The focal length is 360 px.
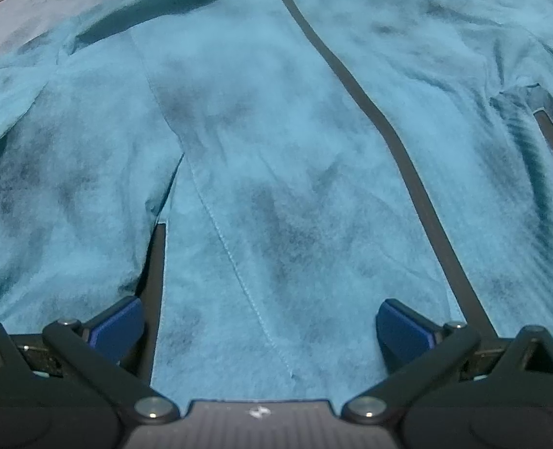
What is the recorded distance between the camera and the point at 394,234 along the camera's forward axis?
0.611 feet

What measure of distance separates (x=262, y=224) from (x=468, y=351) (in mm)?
134

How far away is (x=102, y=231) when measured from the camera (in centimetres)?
19.2

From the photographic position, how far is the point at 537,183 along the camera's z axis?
0.646ft

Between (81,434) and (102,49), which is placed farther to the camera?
(102,49)

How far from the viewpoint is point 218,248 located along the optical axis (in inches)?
7.52

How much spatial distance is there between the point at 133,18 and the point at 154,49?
0.077 m

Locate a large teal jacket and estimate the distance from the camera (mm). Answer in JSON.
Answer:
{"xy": [261, 143], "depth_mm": 237}

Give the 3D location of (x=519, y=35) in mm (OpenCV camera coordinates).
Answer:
(254, -193, 274)

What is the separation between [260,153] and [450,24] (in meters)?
0.276

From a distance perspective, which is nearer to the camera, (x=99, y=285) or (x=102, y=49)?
(x=99, y=285)

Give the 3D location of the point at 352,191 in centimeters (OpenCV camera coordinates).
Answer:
(4.3, -1.9, 20.5)

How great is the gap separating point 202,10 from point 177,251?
0.294m

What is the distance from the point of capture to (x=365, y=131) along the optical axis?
0.240 metres

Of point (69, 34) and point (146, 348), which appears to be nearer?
point (146, 348)

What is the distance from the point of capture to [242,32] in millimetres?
311

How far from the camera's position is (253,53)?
0.285 meters

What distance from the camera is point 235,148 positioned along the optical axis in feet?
0.760
